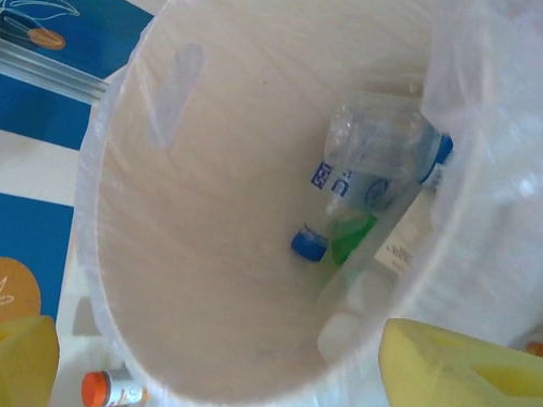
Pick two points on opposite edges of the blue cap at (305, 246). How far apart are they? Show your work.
Real span ~ 3.3 cm
Endpoints: (292, 239), (322, 256)
Span in the image = sqrt((322 - 292)**2 + (256 - 239)**2) = 34 px
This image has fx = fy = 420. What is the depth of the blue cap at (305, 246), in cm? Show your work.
Depth = focal length * real span / span in the image = 420 * 3.3 / 34 = 40.8 cm
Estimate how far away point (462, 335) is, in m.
0.081
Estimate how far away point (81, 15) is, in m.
0.621
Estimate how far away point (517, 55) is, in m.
0.115
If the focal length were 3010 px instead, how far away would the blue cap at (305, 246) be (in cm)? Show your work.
Depth = focal length * real span / span in the image = 3010 * 3.3 / 34 = 292.1 cm
